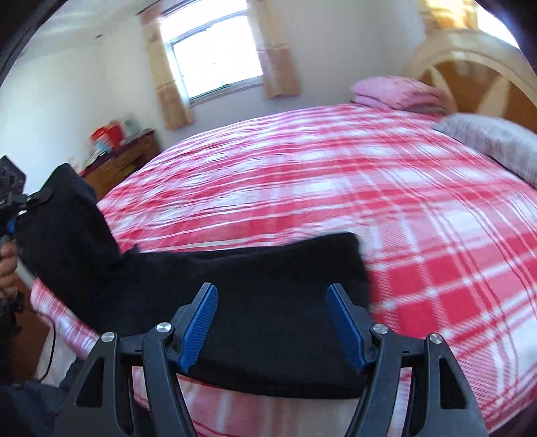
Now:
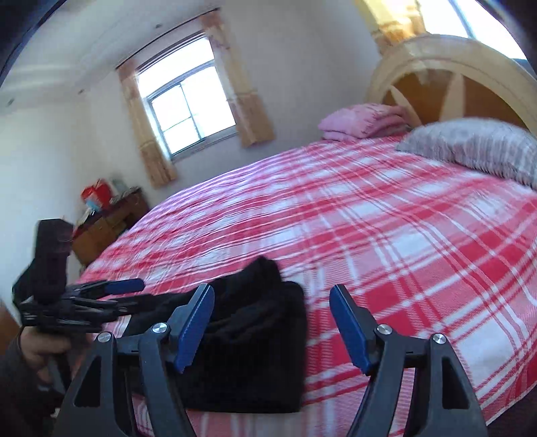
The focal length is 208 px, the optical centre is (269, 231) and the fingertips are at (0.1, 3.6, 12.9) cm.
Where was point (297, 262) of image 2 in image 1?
[343, 215]
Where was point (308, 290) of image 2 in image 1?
[363, 246]
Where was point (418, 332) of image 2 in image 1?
[481, 313]
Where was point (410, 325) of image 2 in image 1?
[473, 304]
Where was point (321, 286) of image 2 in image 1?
[376, 245]
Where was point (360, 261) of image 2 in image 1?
[416, 226]
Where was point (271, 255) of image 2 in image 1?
[308, 204]
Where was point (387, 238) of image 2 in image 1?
[439, 209]
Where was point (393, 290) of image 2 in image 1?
[453, 264]
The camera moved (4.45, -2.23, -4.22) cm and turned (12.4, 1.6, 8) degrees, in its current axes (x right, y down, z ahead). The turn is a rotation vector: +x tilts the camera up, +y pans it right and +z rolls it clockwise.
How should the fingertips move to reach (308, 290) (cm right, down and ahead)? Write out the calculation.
In image 1: (363, 246)
Lens distortion: too large to triangulate
Depth ≈ 22.4 cm
Right of the camera ≈ 4.3 cm
Down from the camera ≈ 6.7 cm
Offset = (right, down, depth) - fingertips = (4.3, 6.7, 22.4) - (0.1, 3.6, 12.9) = (4.2, 3.1, 9.5) cm
Would closing now pinch that exact spot? no
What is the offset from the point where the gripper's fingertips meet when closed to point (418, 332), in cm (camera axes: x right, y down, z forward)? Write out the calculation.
In image 1: (481, 313)
Lens distortion: too large to triangulate
Depth ≈ 11.3 cm
Right of the camera ≈ 11.3 cm
Down from the camera ≈ 7.7 cm
Offset = (right, down, depth) - fingertips = (11.3, 7.7, 11.3) - (0.1, 3.6, 12.9) = (11.2, 4.1, -1.6) cm
Would closing now pinch that exact spot? no
